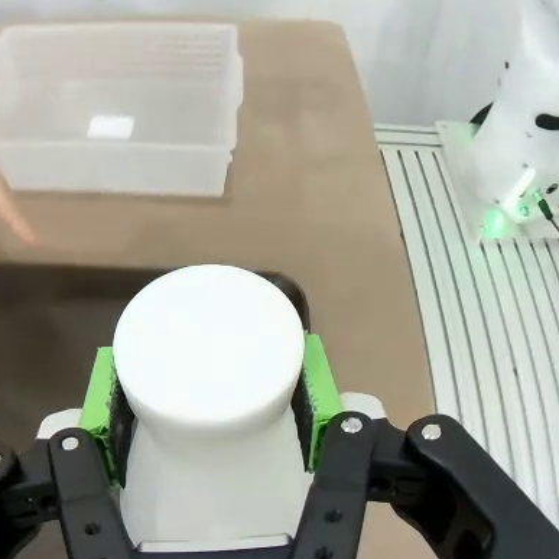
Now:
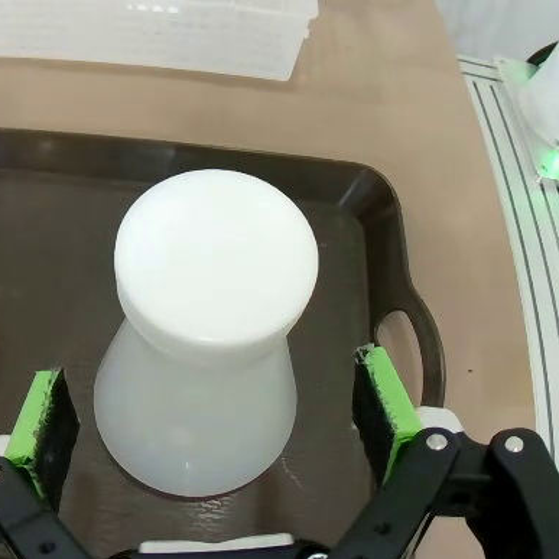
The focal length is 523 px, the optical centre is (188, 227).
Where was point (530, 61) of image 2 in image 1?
[473, 121]
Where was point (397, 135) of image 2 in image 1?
[316, 235]
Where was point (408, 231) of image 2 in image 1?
[319, 322]
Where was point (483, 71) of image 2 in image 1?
[425, 139]
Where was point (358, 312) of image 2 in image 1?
hidden
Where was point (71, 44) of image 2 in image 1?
[39, 178]
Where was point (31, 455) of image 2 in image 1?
on the gripper
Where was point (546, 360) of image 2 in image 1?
[483, 407]
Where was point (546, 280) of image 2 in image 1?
[484, 334]
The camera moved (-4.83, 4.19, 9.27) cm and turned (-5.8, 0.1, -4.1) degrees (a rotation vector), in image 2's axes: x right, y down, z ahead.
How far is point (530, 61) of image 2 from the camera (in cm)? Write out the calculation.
Match in image 1: (473, 121)
Lens distortion: too large to triangulate
Depth ≈ 69.9 cm
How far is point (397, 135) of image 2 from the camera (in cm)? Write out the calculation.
Match in image 1: (316, 235)
Lens distortion: too large to triangulate
Depth ≈ 39.9 cm
